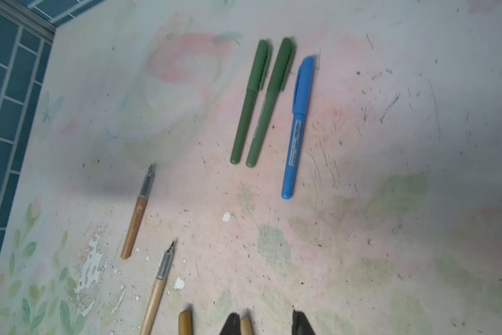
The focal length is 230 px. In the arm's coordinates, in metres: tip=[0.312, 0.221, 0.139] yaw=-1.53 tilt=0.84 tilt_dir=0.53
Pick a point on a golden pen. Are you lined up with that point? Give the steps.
Golden pen: at (159, 282)
Going straight down, the gripper lands at: (327, 287)
Error right in the image ≈ -0.191 m
Error up in the image ≈ -0.003 m
Image right, in the arm's axes = (cos(yaw), sin(yaw)) = (cos(-1.53), sin(-1.53)) = (0.041, -0.999)
Image up, in the arm's axes = (-sin(yaw), cos(yaw)) = (0.999, 0.041)
Move = error right × image right + error up × image up = -0.191 × (0.041, -0.999) + (-0.003) × (0.999, 0.041) = (-0.011, 0.191) m
New position = tip + move = (0.312, 0.221) + (-0.011, 0.191) = (0.301, 0.412) m
Distance to move = √((-0.011)² + 0.191²) = 0.191 m
Lined up (within 0.02 m)? 0.191 ≥ 0.02, so no
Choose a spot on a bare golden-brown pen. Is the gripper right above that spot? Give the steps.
Bare golden-brown pen: at (141, 201)
Going straight down, the gripper lands at: (327, 287)
Error right in the image ≈ -0.236 m
Error up in the image ≈ 0.093 m
Image right, in the arm's axes = (cos(yaw), sin(yaw)) = (cos(-1.53), sin(-1.53)) = (0.041, -0.999)
Image up, in the arm's axes = (-sin(yaw), cos(yaw)) = (0.999, 0.041)
Move = error right × image right + error up × image up = -0.236 × (0.041, -0.999) + 0.093 × (0.999, 0.041) = (0.083, 0.240) m
New position = tip + move = (0.312, 0.221) + (0.083, 0.240) = (0.395, 0.461) m
Distance to move = √(0.083² + 0.240²) = 0.254 m
Lined up (within 0.02 m)? 0.254 ≥ 0.02, so no
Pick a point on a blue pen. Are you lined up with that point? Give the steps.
Blue pen: at (306, 71)
Going straight down, the gripper lands at: (327, 287)
Error right in the image ≈ -0.002 m
Error up in the image ≈ 0.195 m
Image right, in the arm's axes = (cos(yaw), sin(yaw)) = (cos(-1.53), sin(-1.53)) = (0.041, -0.999)
Image up, in the arm's axes = (-sin(yaw), cos(yaw)) = (0.999, 0.041)
Move = error right × image right + error up × image up = -0.002 × (0.041, -0.999) + 0.195 × (0.999, 0.041) = (0.195, 0.010) m
New position = tip + move = (0.312, 0.221) + (0.195, 0.010) = (0.507, 0.231) m
Distance to move = √(0.195² + 0.010²) = 0.195 m
Lined up (within 0.02 m)? 0.195 ≥ 0.02, so no
